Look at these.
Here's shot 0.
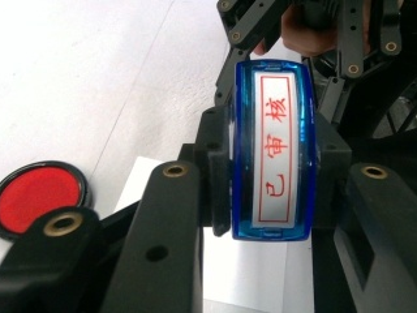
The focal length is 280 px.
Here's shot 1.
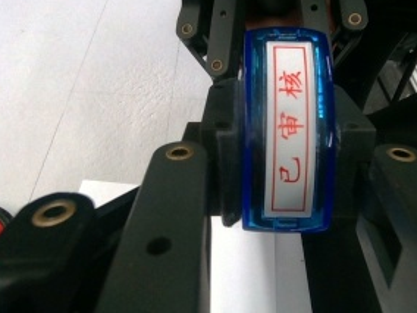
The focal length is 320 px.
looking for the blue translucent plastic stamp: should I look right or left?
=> right
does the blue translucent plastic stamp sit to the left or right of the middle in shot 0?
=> right
